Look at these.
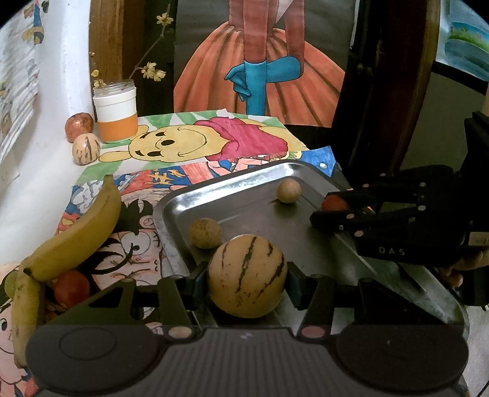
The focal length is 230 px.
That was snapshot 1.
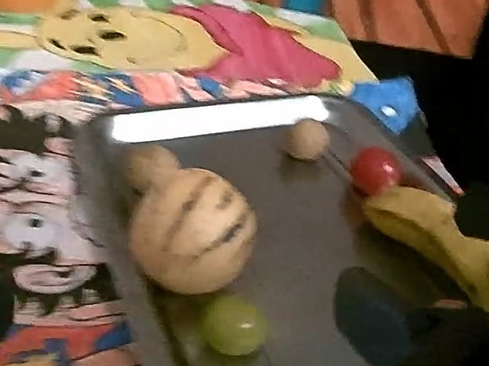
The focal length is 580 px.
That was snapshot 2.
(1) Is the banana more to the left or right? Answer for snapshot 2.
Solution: Right
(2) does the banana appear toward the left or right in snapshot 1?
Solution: Left
